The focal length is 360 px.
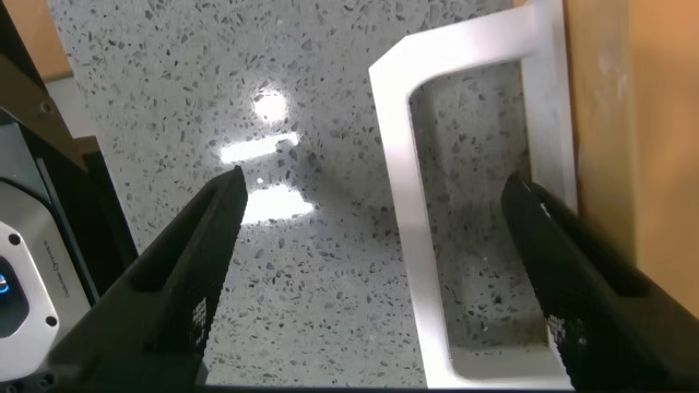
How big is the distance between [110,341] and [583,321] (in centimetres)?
9.9

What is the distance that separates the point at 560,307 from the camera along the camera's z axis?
0.294ft

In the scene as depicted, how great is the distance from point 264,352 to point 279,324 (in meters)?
0.019

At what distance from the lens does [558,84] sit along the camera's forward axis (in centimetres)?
10.2

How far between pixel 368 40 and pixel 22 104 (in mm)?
238

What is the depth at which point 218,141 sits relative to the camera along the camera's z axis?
6.50 inches

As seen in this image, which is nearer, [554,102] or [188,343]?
[188,343]

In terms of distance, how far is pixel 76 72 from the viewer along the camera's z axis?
165 millimetres

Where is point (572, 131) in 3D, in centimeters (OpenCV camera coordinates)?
(6.7, -2.0, 10.4)

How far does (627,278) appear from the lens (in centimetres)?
8.0

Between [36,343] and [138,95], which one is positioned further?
[36,343]

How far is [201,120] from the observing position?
0.164 meters

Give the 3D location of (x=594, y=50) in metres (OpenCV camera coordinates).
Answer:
(0.062, -0.038, 0.088)

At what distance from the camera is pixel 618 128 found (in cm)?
8.3

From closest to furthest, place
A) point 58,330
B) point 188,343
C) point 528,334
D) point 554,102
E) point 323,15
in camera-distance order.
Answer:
point 188,343 < point 554,102 < point 323,15 < point 528,334 < point 58,330

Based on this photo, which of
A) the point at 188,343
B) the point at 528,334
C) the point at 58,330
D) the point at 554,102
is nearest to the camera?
the point at 188,343

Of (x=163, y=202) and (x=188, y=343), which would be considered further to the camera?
(x=163, y=202)

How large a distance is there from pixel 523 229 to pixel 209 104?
13.9 centimetres

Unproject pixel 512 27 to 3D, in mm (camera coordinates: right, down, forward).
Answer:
(51, -53, 108)

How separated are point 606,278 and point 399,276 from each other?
98mm

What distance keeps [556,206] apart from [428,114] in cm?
6.8

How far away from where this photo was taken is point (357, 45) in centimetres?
14.8

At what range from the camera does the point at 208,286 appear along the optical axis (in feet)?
0.313
